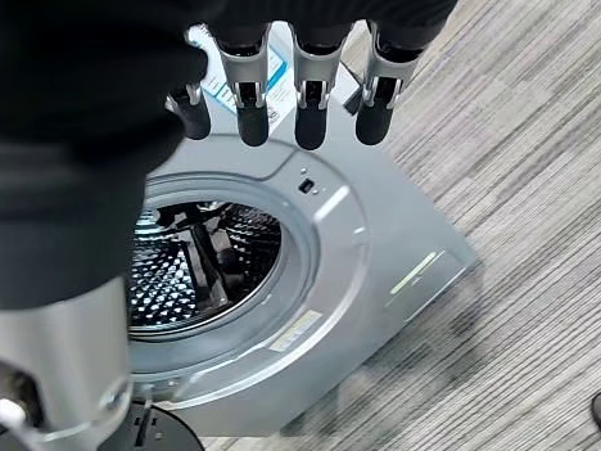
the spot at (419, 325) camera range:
29.5 in
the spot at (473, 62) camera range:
34.7 in
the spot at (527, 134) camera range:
29.5 in
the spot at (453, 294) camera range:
28.7 in
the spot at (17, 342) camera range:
2.4 in
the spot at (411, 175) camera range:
34.2 in
